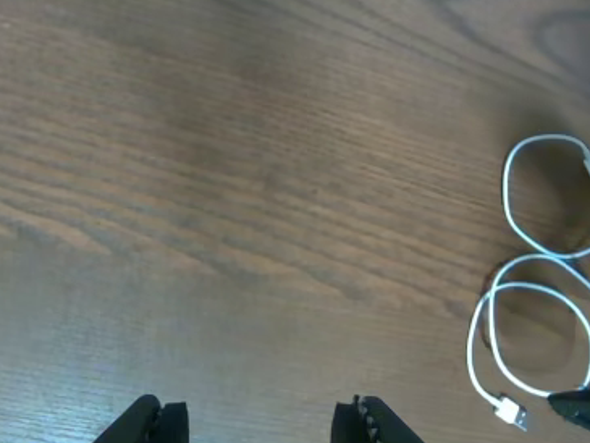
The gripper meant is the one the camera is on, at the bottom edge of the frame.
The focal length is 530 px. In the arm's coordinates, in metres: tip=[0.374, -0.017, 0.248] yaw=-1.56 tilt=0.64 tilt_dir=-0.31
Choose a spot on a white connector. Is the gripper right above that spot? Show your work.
White connector: at (511, 413)
Spot straight below the gripper: (166, 348)
Gap right in the image ≈ 0.254 m
Gap up in the image ≈ -0.049 m
Image right, in the arm's axes = (cos(yaw), sin(yaw)) = (cos(-1.56), sin(-1.56)) = (0.011, -1.000)
Image up, in the arm's axes = (-sin(yaw), cos(yaw)) = (1.000, 0.011)
Move = gap right × image right + gap up × image up = 0.254 × (0.011, -1.000) + (-0.049) × (1.000, 0.011) = (-0.046, -0.255) m
Goal = tip + move = (0.374, -0.017) + (-0.046, -0.255) = (0.328, -0.272) m
Length of the move = √((-0.046)² + (-0.255)²) = 0.259 m
Lined up (within 0.02 m)? 0.259 ≥ 0.02, so no
